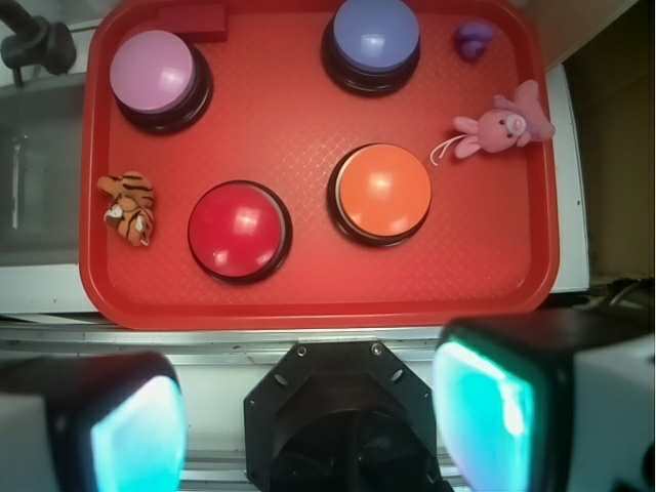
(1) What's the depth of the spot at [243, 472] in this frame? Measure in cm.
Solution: The spot at [243, 472] sits about 27.8 centimetres away.
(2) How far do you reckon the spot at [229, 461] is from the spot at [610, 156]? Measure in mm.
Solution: Roughly 443 millimetres in a straight line.
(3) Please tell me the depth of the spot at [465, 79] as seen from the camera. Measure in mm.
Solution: About 302 millimetres from the camera.
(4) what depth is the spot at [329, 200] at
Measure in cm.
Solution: It's about 28.5 centimetres away.
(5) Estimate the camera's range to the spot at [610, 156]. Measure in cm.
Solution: 29.1 centimetres or so.
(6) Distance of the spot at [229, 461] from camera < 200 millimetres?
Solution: no
